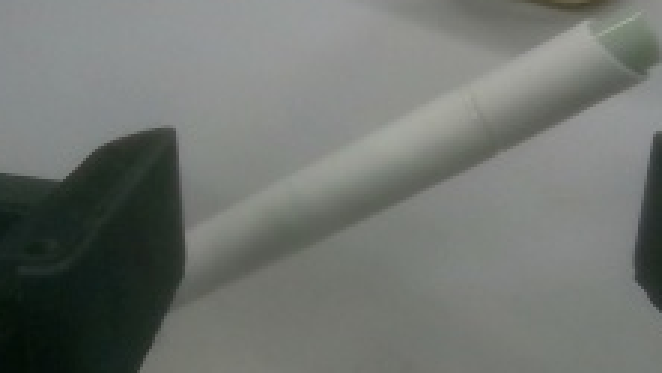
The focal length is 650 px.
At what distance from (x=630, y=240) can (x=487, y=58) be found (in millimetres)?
92

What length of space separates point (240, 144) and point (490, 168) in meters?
0.09

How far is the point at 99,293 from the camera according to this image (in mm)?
72

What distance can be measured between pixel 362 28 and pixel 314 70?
0.03 meters

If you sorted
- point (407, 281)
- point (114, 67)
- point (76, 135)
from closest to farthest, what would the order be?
1. point (407, 281)
2. point (76, 135)
3. point (114, 67)

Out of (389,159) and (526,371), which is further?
(526,371)

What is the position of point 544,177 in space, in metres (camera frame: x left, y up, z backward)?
(-0.067, 0.003, -0.203)

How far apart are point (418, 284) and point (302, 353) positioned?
0.04m

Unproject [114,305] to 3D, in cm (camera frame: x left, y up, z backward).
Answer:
(2.4, -1.3, -7.6)

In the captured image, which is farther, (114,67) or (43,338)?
(114,67)

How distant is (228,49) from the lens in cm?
28.2

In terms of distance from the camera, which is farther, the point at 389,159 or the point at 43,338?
the point at 389,159

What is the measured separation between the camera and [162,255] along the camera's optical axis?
0.09 m

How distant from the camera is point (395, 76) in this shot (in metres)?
0.25

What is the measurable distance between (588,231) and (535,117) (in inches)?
3.60

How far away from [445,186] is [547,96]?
10.3cm

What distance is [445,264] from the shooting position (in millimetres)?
192

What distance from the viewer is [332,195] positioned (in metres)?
0.12

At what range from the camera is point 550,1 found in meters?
0.25

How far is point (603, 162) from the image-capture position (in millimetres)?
202

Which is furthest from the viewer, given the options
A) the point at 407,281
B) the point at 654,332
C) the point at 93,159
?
the point at 407,281

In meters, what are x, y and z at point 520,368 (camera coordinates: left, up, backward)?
(-0.048, -0.046, -0.169)

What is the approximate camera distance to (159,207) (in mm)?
88
